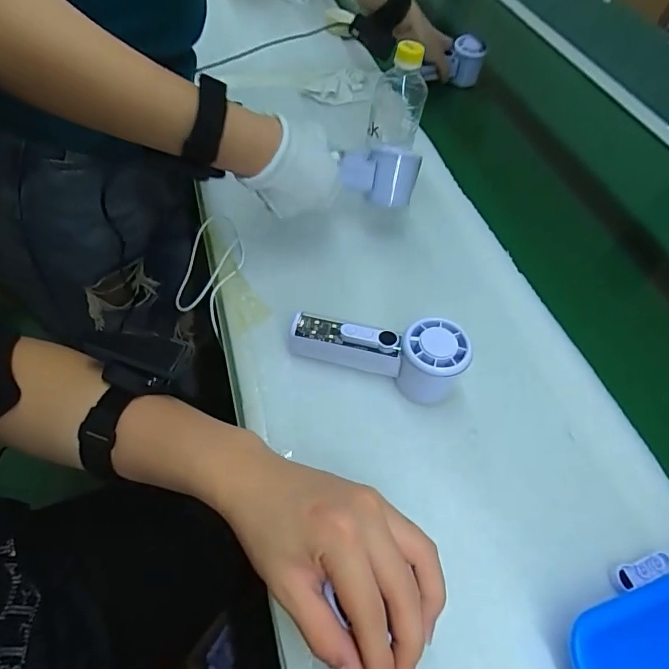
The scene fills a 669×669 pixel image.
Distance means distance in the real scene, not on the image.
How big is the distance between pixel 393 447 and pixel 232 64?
23.55 inches

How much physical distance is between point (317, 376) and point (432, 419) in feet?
0.355

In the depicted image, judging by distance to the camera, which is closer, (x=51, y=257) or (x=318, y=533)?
(x=318, y=533)

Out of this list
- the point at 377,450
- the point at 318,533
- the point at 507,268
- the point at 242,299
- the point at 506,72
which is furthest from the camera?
the point at 506,72

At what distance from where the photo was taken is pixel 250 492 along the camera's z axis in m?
0.268

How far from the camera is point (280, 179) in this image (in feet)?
1.273

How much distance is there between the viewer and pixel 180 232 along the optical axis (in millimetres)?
710

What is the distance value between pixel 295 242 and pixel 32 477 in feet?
1.257

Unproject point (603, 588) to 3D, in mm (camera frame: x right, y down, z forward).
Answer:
(199, 188, 328)

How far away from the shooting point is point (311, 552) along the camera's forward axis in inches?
9.55

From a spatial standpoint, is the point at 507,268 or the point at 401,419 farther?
the point at 507,268

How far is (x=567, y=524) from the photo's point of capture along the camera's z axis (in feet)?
1.168

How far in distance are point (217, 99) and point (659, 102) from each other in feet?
4.237

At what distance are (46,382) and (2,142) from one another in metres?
0.274

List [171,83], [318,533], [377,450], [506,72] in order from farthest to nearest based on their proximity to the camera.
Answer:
1. [506,72]
2. [377,450]
3. [171,83]
4. [318,533]

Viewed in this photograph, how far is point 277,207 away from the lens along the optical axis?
415mm

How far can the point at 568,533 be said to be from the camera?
0.351m

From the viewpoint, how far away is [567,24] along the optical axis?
3.589 feet

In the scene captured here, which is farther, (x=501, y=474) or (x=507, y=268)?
(x=507, y=268)

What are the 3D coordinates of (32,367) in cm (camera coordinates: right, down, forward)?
(-21.8, 2.4, 32.1)

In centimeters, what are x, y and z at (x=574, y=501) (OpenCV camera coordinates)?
(19.8, 13.8, 36.6)

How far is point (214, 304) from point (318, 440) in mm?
180

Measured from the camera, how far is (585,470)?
0.384m
